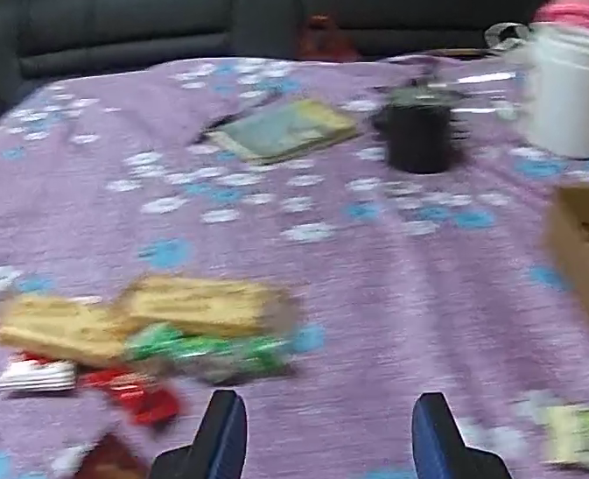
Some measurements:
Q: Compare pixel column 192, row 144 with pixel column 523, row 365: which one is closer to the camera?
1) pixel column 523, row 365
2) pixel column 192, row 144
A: 1)
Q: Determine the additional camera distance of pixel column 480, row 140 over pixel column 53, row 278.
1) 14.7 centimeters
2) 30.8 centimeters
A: 1)
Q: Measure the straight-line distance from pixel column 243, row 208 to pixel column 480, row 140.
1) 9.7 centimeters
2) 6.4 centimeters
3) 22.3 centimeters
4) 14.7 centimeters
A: 3)
